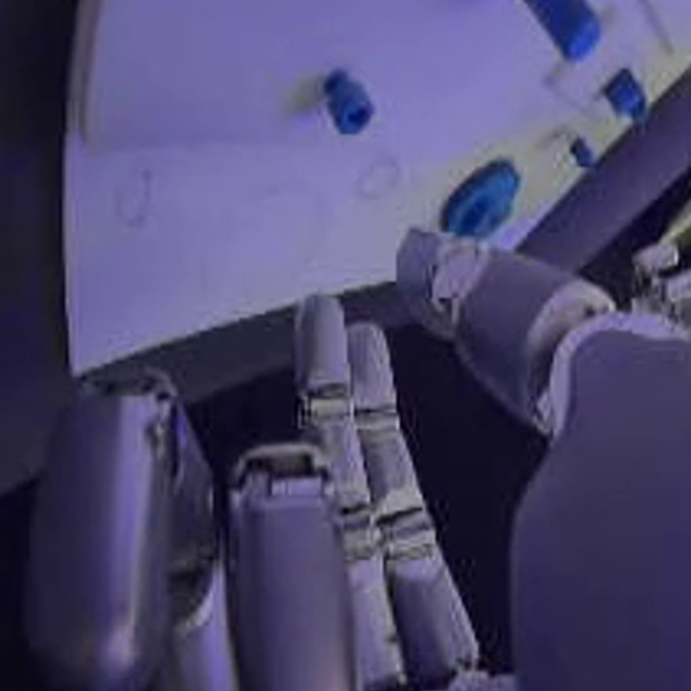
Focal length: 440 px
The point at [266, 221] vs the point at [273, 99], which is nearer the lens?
The point at [273, 99].
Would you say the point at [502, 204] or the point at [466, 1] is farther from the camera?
The point at [502, 204].
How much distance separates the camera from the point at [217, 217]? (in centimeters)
18.1 centimetres.
